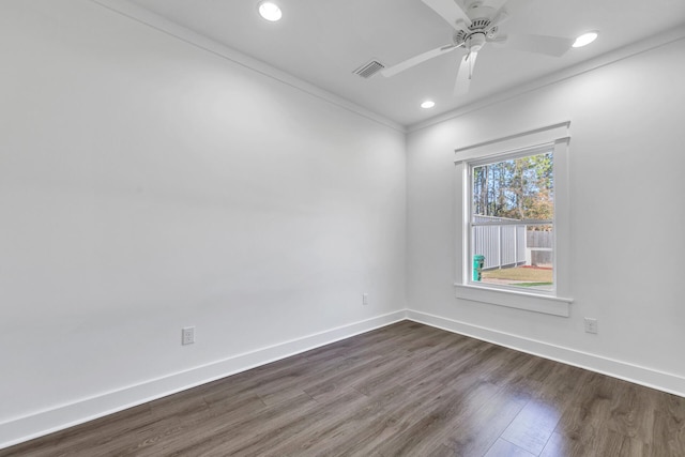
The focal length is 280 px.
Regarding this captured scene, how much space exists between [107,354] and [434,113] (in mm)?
3905

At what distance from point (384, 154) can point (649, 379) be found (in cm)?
318

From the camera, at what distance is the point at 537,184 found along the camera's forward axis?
115 inches

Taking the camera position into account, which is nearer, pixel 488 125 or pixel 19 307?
pixel 19 307

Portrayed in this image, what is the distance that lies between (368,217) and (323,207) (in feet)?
2.32

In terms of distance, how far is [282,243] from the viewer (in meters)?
2.68

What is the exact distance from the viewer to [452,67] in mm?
2592

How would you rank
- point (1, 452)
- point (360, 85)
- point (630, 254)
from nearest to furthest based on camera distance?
point (1, 452), point (630, 254), point (360, 85)

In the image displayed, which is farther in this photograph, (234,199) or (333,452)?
(234,199)

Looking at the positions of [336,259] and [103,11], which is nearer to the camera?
[103,11]

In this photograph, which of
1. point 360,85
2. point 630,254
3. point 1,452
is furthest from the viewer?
point 360,85

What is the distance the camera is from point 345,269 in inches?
126

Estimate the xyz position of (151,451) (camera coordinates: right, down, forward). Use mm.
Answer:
(-1014, 1182, 1511)

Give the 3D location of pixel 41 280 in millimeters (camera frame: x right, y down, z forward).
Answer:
(-1748, 304, 1651)

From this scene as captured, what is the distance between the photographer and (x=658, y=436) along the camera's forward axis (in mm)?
1626

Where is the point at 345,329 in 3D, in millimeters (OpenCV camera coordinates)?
(30, 1124, 3180)

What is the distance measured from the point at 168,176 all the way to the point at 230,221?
1.81ft

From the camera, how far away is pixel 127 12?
192cm

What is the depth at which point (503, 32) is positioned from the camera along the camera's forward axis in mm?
2193

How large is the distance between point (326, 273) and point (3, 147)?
7.95ft

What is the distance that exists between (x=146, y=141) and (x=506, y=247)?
3553 millimetres

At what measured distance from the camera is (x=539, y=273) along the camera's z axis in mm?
2885

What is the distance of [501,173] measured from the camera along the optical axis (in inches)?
127
